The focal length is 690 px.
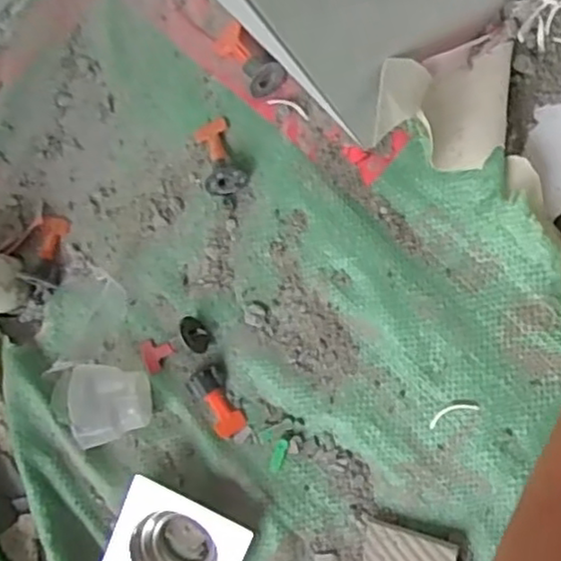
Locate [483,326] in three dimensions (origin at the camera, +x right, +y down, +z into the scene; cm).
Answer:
(15.1, 3.4, 50.0)

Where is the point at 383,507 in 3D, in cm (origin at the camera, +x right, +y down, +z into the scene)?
(8.0, 17.5, 52.0)

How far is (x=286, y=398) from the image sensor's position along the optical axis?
54.4 cm

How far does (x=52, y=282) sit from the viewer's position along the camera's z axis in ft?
2.000

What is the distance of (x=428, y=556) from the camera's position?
491 millimetres

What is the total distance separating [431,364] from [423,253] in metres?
0.084

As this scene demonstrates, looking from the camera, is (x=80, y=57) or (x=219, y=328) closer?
(x=219, y=328)

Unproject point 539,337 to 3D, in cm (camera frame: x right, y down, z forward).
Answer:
(18.9, 4.1, 48.6)

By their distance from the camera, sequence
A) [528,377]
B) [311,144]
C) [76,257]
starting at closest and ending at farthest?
[528,377] < [311,144] < [76,257]

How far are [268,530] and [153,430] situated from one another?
12.5cm

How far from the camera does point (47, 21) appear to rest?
24.92 inches

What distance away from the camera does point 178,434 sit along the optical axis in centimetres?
57.5

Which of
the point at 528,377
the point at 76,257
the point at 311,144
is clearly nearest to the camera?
the point at 528,377

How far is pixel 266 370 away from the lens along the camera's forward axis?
0.547 m

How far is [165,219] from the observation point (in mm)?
588

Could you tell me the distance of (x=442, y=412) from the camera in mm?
503

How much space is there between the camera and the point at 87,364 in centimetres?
58.0

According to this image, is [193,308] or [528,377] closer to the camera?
[528,377]

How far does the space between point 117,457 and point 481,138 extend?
377 millimetres

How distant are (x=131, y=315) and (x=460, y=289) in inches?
10.63

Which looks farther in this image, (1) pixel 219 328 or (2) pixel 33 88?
(2) pixel 33 88

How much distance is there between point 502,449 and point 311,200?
0.238 meters

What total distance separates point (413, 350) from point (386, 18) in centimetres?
25.6
